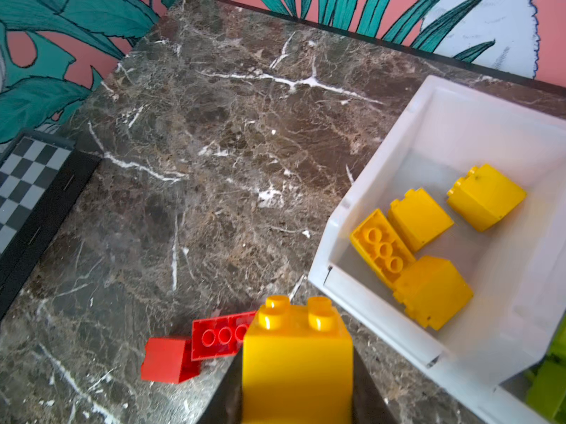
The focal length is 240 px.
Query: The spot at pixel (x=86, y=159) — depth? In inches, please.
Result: 13.8 inches
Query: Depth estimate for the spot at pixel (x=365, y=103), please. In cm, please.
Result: 29.0 centimeters
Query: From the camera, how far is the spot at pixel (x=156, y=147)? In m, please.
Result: 0.349 meters
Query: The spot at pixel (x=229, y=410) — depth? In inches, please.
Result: 2.6 inches
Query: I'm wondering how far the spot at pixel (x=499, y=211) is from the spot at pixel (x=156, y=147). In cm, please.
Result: 39.9 centimeters
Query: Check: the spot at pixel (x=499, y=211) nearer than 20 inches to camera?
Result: yes
